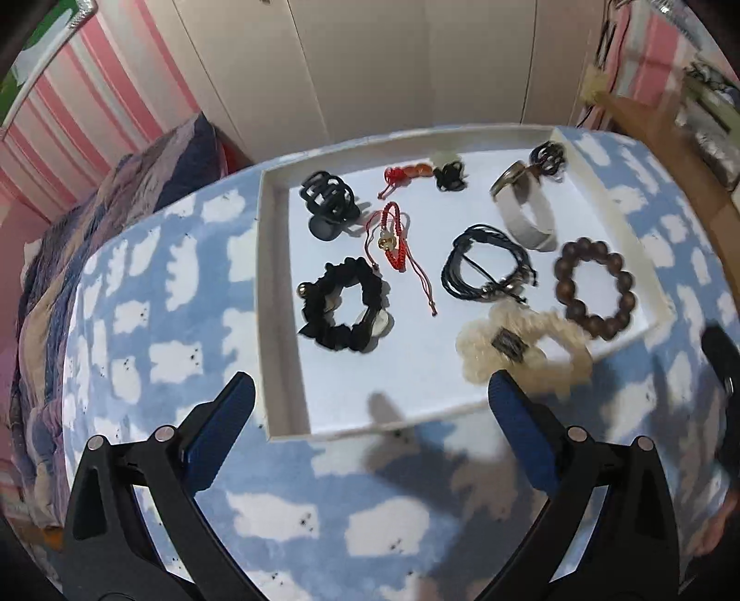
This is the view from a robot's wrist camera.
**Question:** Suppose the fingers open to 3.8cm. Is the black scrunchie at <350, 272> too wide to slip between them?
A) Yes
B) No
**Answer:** A) Yes

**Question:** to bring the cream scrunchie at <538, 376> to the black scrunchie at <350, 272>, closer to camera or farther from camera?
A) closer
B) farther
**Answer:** B) farther

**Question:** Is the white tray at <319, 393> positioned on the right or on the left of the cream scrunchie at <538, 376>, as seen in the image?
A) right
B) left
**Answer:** B) left

